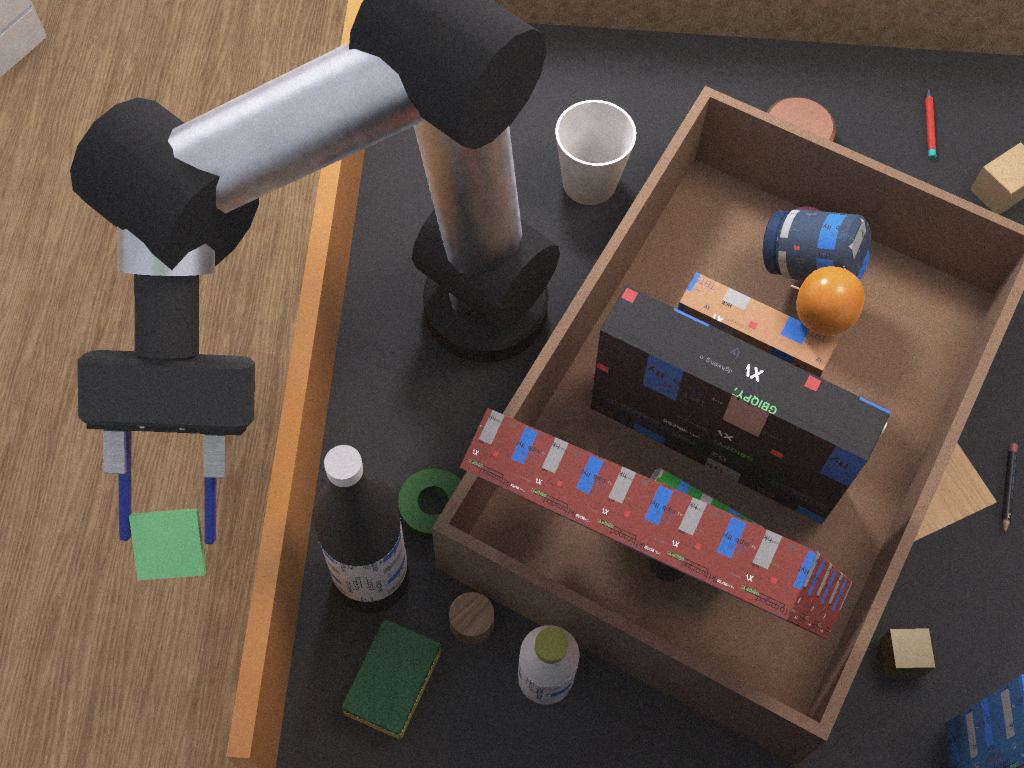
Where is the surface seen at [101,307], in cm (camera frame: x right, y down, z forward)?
(-77.0, -14.4, 242.4)

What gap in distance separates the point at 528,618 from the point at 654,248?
460mm

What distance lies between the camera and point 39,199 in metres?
2.528

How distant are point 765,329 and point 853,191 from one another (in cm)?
22.4

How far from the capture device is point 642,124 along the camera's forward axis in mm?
1568

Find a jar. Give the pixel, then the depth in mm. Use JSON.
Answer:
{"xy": [815, 243], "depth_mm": 1359}

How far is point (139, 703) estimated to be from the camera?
6.896 feet

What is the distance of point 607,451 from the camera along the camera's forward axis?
137.3 centimetres

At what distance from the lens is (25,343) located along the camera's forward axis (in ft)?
7.834

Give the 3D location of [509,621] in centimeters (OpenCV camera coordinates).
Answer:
(-0.2, 23.8, 129.3)

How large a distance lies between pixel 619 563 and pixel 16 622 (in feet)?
4.185

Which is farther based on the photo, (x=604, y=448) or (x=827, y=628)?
(x=604, y=448)

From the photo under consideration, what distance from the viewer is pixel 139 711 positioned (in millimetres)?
2096

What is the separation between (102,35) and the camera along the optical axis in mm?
2711

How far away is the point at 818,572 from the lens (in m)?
1.005

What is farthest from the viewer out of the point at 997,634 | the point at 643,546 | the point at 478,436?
the point at 997,634

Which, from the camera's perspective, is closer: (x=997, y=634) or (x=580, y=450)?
(x=580, y=450)

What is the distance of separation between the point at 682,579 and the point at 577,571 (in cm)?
10.7

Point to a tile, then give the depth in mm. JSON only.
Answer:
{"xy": [167, 544], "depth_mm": 1141}
